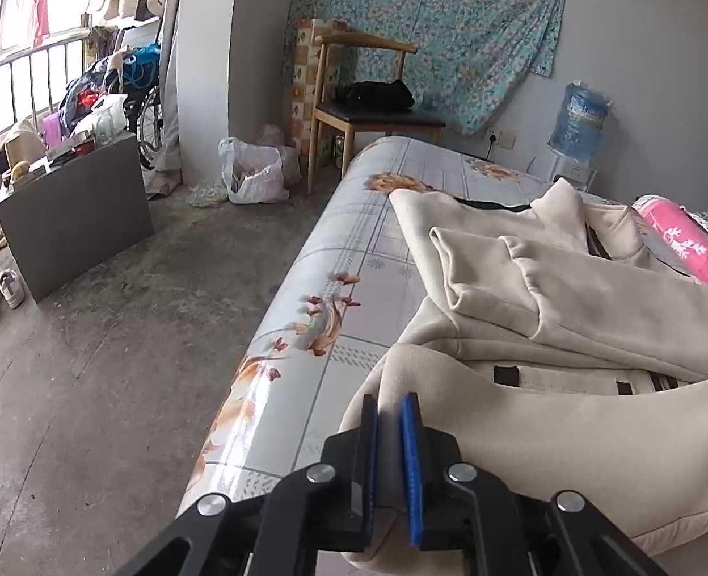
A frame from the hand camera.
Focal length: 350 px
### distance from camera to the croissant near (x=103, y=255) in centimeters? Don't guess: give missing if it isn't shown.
missing

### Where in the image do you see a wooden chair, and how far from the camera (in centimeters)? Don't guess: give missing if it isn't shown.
(x=365, y=115), 109 cm

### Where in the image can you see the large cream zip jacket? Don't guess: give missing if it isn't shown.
(x=582, y=304)

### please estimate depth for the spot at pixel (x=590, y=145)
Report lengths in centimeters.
136

